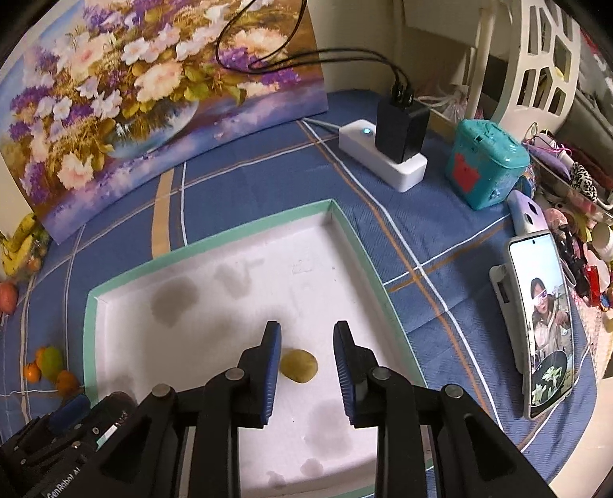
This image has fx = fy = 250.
Q: Range to point (x=263, y=179), in millimeters? Format: JSON
A: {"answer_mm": 280}
Q: Give an estimate of the distance between point (x=192, y=265) and point (x=263, y=179). In millimeters, please. Format: JSON
A: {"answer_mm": 130}
Q: What's the depth of point (x=192, y=265) in this frame, in millimeters? Format: JSON
A: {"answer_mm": 219}
Q: Quick one: depth of point (x=482, y=380), in millimeters? Format: JSON
A: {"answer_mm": 138}
Q: What depth would a depth sensor at the camera report for point (x=354, y=139), in millimeters? Format: JSON
A: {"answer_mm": 269}
Q: How far is point (x=190, y=276) from where the picture was taken, in millimeters? Format: JSON
A: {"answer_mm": 218}
Q: Depth to point (x=100, y=324), please. In millimeters, please. Format: JSON
A: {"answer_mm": 190}
Q: If you stretched a string from point (x=290, y=143) straight to point (x=482, y=380), how long would it be, in millimeters? Format: JSON
A: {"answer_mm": 351}
